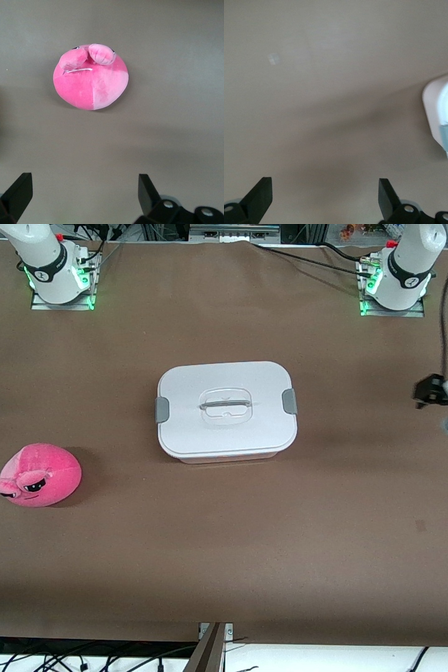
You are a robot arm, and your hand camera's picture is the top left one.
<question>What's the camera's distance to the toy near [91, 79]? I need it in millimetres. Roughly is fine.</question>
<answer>381 mm</answer>
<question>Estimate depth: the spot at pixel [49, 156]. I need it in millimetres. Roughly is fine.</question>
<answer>558 mm</answer>
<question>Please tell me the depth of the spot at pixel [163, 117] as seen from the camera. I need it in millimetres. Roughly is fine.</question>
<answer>556 mm</answer>
